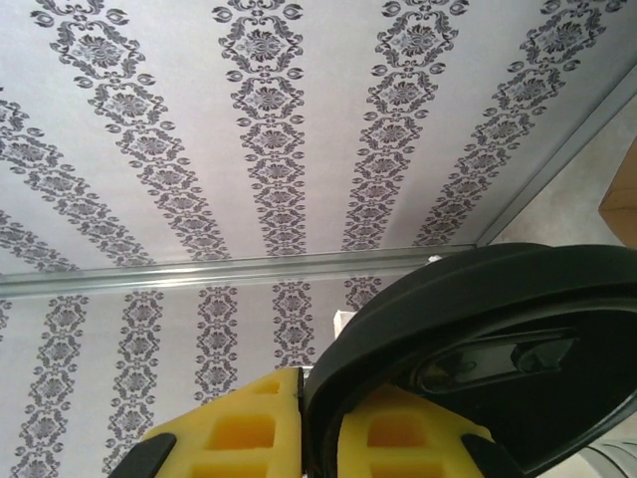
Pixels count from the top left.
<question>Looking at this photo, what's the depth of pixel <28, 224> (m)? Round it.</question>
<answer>0.56 meters</answer>
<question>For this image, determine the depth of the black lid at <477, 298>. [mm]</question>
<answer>63 millimeters</answer>
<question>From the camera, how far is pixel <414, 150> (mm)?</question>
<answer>478 millimeters</answer>
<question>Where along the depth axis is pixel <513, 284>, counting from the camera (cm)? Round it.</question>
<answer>6 centimeters</answer>
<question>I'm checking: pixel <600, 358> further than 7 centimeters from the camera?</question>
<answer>Yes</answer>
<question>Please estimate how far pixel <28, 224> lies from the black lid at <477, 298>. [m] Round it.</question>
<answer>0.67 meters</answer>
